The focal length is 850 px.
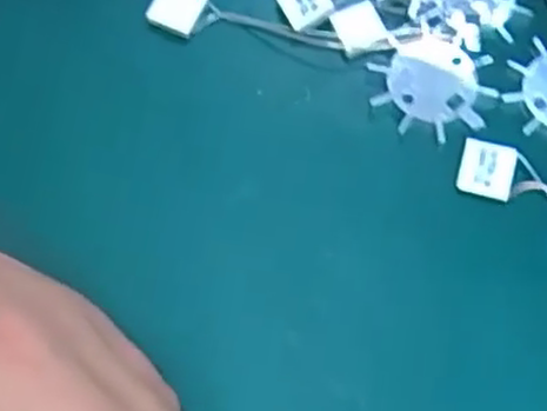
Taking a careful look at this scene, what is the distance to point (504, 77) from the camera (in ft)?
0.88

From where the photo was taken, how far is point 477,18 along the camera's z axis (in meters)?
0.27

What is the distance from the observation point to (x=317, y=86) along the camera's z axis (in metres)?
0.28

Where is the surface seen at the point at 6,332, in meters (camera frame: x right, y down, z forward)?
(-0.057, 0.027, 0.191)

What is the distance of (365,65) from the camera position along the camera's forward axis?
0.893ft

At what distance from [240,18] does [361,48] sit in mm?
42

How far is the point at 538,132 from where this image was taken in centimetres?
26.1

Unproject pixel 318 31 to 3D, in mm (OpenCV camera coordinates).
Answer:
(15, -57, 275)

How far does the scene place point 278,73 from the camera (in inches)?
10.92

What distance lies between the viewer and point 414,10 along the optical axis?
0.894 feet

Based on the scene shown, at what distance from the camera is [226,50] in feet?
0.92

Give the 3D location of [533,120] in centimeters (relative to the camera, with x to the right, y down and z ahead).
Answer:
(8.2, -2.7, 26.1)

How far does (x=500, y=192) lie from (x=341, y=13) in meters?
0.08

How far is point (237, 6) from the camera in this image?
0.28 meters
